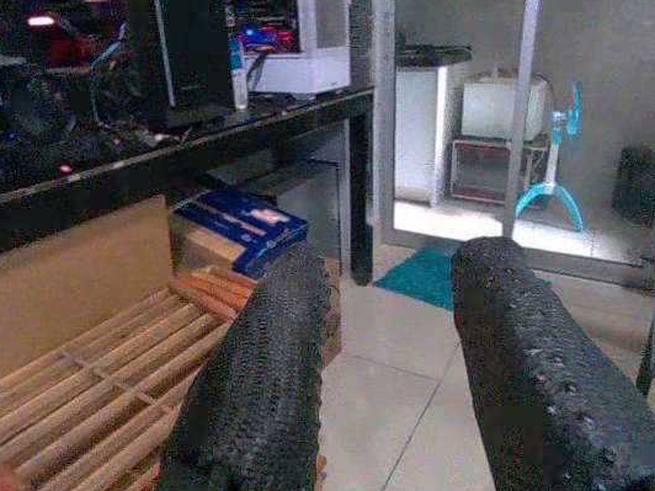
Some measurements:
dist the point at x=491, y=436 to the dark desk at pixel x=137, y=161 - 83.1 centimetres
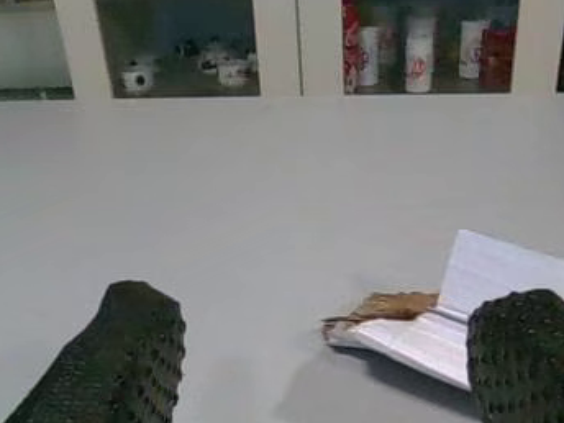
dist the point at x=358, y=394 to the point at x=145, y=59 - 87.9 centimetres
